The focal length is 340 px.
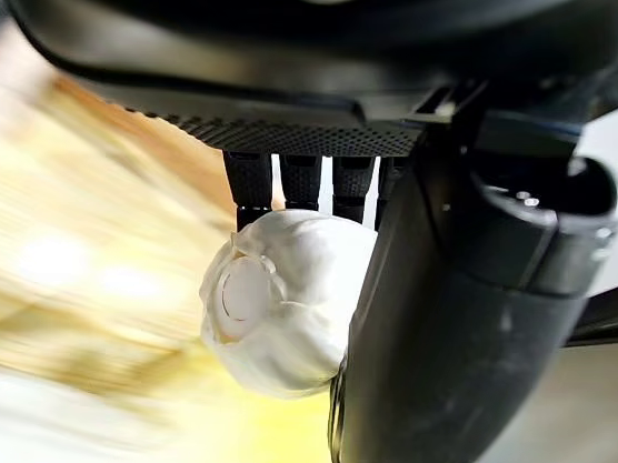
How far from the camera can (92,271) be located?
0.519 feet

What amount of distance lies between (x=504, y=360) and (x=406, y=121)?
1.83 inches

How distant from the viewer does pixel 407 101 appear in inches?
2.11

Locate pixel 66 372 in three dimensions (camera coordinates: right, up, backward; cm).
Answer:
(-9.0, -5.3, -13.2)

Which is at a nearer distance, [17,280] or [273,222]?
[273,222]

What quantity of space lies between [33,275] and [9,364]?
36mm

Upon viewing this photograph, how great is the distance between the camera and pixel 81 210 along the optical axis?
165mm

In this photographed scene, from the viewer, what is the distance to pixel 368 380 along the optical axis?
2.58 inches

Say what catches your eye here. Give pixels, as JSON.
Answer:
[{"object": "cabbage", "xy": [279, 297]}]

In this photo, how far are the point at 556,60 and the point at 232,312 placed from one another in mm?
101

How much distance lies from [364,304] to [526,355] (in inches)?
1.14

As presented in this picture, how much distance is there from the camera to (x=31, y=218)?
15.0 cm

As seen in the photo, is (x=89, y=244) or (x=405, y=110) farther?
(x=89, y=244)

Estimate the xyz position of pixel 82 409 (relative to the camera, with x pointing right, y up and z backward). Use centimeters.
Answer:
(-8.0, -6.4, -12.5)

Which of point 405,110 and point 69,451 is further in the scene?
point 69,451

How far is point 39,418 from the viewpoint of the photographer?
114 millimetres

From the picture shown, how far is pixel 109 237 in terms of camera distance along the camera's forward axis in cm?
17.0

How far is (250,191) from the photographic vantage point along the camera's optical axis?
0.441 ft
